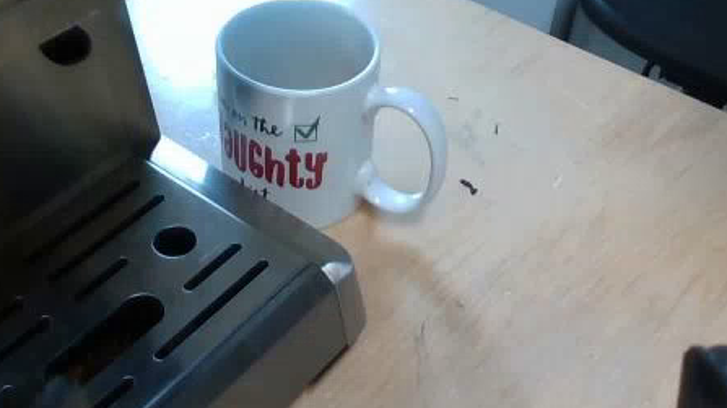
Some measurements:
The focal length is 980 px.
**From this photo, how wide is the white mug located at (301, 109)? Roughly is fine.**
Approximately 11 cm.

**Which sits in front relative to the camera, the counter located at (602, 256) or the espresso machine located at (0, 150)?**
I'd say the espresso machine.

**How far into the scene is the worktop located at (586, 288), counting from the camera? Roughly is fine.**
Looks like 51 cm.

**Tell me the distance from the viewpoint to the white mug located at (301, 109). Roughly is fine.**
46 cm from the camera.

